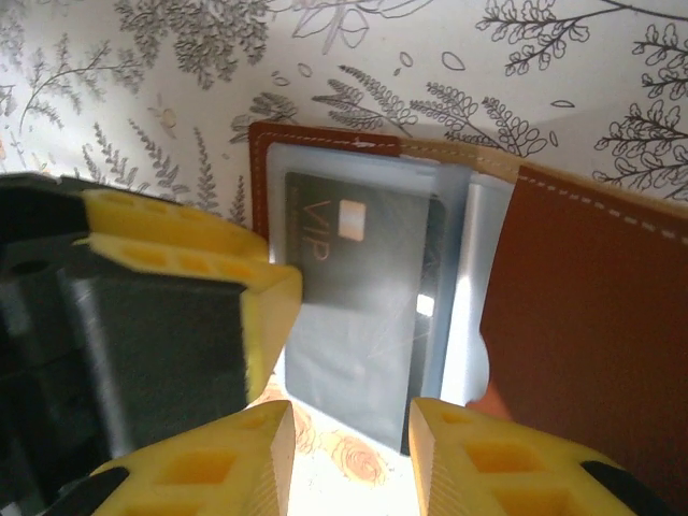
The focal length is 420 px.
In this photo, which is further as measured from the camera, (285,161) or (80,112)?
(80,112)

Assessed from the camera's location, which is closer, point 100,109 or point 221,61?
point 221,61

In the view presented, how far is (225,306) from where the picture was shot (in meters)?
0.099

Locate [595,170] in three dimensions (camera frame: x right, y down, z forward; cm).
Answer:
(5.9, -2.1, 9.9)

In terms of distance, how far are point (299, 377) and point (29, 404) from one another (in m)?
0.088

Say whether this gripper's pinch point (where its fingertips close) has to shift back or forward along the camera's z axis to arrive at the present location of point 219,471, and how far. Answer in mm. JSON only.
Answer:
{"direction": "back", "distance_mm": 22}

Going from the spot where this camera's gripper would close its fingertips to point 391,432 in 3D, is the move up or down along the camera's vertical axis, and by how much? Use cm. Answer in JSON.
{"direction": "down", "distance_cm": 2.3}

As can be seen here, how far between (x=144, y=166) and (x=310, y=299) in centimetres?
10.9

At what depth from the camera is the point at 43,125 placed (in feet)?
0.747

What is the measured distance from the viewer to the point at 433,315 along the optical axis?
0.390 ft

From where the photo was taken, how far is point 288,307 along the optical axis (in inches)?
5.06

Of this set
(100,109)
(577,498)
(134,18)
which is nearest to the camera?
(577,498)

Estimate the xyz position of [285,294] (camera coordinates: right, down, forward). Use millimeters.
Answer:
(-18, 11, 123)

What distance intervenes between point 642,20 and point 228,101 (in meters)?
0.124

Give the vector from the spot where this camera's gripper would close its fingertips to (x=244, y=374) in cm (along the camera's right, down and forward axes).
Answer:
(-2.8, -0.5, 1.7)

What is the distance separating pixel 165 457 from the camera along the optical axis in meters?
0.067

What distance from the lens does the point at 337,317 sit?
138 millimetres

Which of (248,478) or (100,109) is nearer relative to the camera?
(248,478)

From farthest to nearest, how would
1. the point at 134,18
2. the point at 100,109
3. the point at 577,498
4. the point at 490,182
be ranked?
the point at 100,109
the point at 134,18
the point at 490,182
the point at 577,498

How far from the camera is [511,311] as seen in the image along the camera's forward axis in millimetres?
110

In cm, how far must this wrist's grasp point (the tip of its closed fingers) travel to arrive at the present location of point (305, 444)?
11.3

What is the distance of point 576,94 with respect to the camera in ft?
0.315

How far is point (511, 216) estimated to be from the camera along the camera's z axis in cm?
10.7

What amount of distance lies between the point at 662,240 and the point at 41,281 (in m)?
0.124

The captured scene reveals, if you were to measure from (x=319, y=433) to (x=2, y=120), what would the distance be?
261 millimetres

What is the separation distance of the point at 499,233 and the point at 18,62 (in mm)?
260

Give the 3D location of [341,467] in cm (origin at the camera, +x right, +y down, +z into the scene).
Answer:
(-0.3, 9.2, 18.3)
